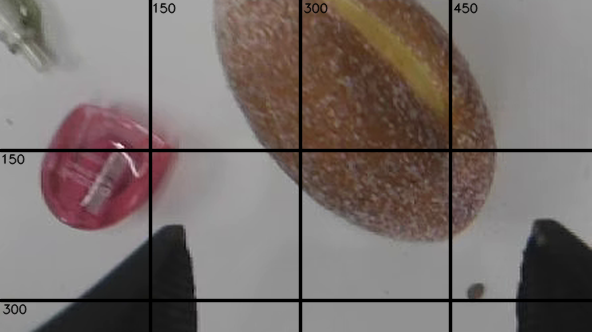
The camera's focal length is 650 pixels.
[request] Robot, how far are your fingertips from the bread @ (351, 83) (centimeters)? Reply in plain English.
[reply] Right now, the bread @ (351, 83) is 6.0 cm from the gripper tips.
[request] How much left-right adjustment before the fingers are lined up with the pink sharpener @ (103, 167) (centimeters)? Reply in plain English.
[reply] The off-center distance of the pink sharpener @ (103, 167) from the gripper centerline is 8.3 cm to the left.
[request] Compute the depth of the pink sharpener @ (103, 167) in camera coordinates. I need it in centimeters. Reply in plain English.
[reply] The pink sharpener @ (103, 167) sits 22.4 cm from the camera.
